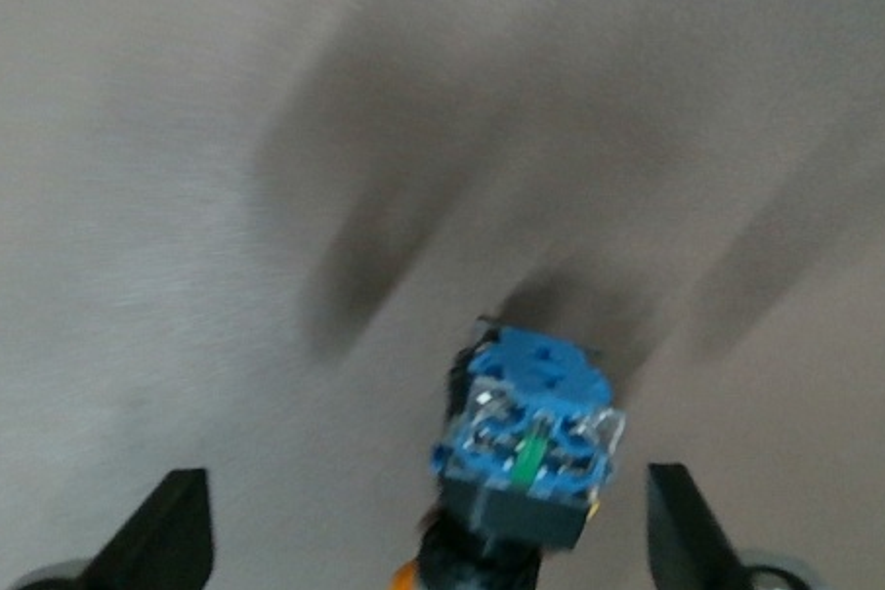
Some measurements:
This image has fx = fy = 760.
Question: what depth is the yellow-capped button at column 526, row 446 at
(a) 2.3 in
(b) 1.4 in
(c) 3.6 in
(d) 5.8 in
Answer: (d)

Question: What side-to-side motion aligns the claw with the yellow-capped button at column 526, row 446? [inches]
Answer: 0.8 in to the right

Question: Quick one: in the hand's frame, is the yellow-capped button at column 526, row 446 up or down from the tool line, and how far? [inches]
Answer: 0.6 in up

